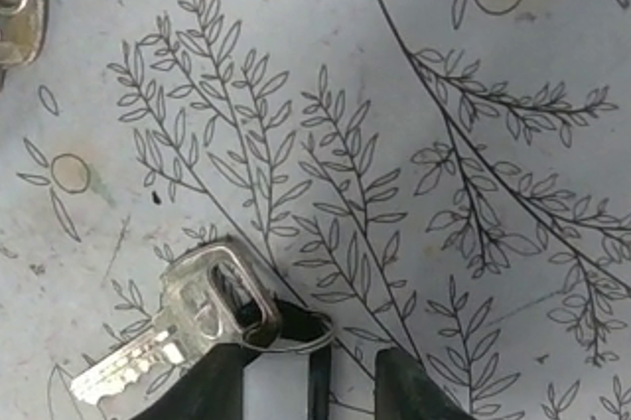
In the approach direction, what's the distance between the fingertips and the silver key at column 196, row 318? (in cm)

1.1 cm

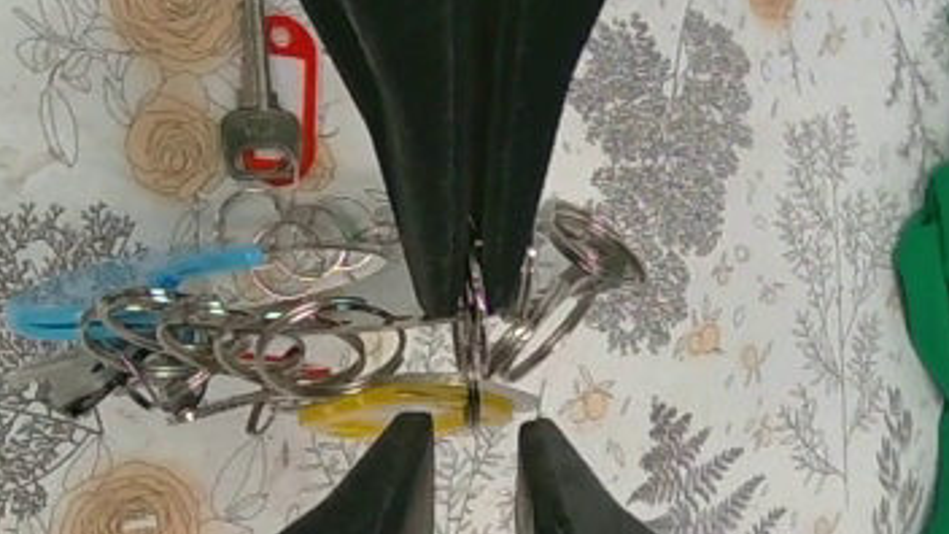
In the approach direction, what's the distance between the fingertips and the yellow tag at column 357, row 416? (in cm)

1.2 cm

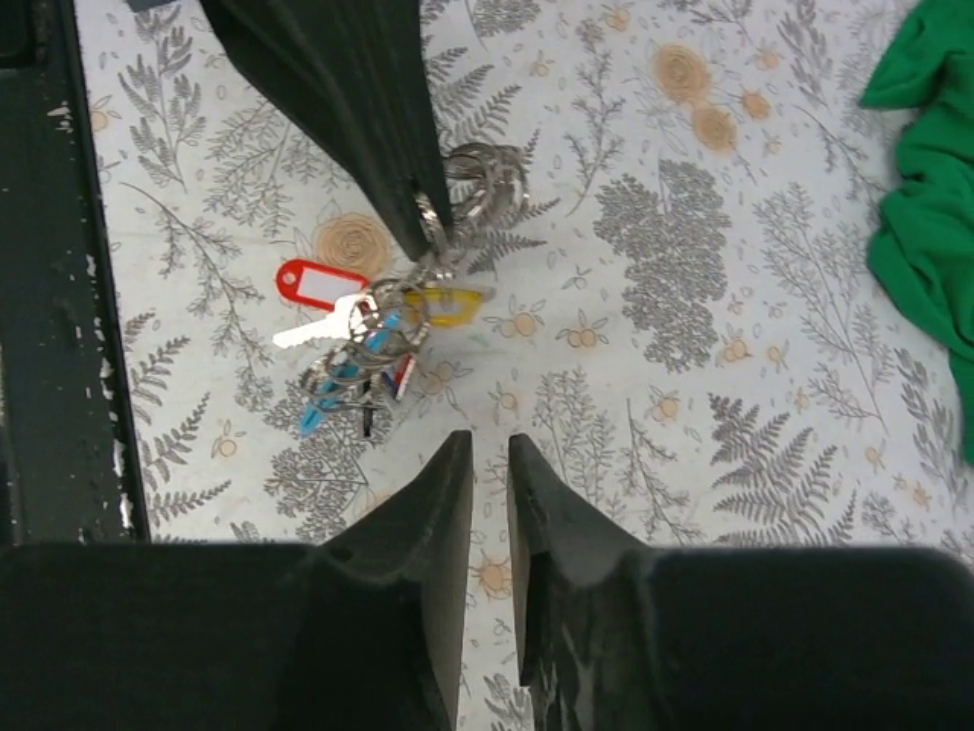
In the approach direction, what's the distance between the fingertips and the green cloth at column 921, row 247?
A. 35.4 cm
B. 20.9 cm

B

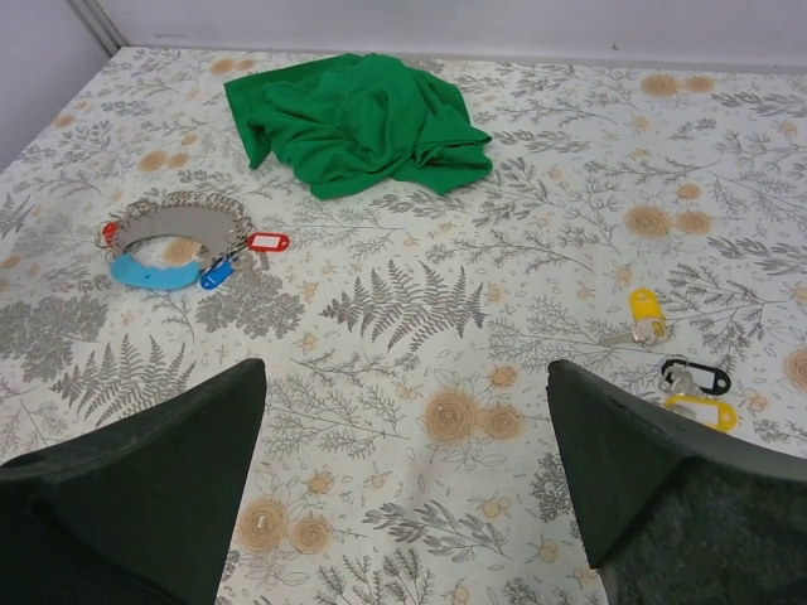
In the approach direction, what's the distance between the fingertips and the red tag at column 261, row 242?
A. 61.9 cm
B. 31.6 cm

B

